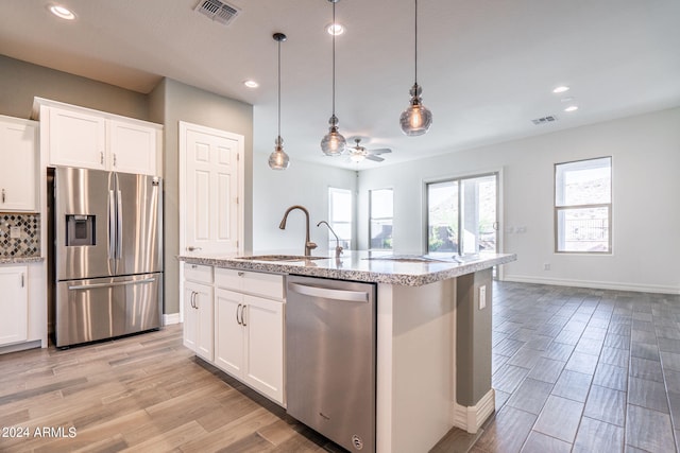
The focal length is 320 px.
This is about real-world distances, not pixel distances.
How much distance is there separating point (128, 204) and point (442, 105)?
4224 mm

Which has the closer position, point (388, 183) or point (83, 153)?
point (83, 153)

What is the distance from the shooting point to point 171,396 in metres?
2.05

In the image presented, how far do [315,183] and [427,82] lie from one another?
4.81 metres

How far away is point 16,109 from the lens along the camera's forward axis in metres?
3.32

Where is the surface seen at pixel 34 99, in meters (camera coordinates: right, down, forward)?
(-3.02, -1.26, 3.11)

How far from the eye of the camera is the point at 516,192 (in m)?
6.35

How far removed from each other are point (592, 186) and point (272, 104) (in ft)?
18.6

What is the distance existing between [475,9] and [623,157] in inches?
179

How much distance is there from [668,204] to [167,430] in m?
6.97

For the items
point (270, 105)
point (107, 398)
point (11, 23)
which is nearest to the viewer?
point (107, 398)

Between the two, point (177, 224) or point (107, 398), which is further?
point (177, 224)

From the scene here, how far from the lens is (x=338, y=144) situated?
2.87 metres

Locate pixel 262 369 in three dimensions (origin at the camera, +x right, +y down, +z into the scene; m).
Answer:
(-0.45, 0.84, 1.85)

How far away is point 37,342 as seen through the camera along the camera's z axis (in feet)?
9.87

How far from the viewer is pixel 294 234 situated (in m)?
7.99

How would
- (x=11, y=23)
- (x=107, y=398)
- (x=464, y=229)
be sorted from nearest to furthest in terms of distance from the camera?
1. (x=107, y=398)
2. (x=11, y=23)
3. (x=464, y=229)

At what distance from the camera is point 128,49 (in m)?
3.12

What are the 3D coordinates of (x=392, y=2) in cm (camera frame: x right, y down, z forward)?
(42, -178, 250)

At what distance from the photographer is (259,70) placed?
3543mm

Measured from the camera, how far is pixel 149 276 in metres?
3.41

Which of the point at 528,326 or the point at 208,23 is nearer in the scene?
the point at 208,23

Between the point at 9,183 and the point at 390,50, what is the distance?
12.8ft
